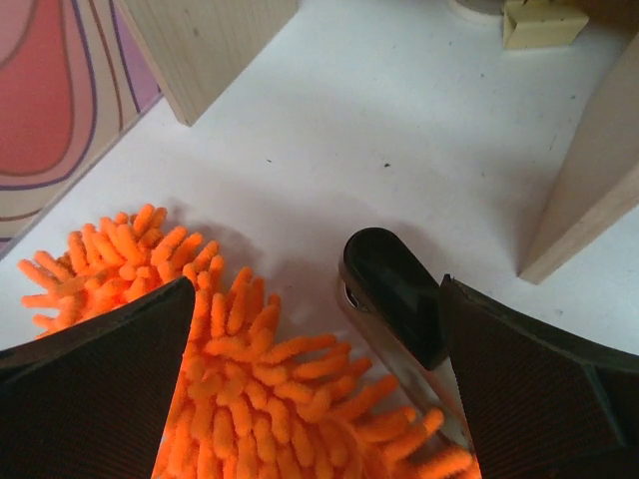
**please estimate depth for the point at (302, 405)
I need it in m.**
It's 0.161m away.

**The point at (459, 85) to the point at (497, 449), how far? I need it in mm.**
Roughly 257mm.

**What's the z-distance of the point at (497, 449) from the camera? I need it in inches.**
Depth: 3.8in.

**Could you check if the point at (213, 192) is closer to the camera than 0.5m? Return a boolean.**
True

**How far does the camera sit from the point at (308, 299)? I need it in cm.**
Estimated at 22.2cm.

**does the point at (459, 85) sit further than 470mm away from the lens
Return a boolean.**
False

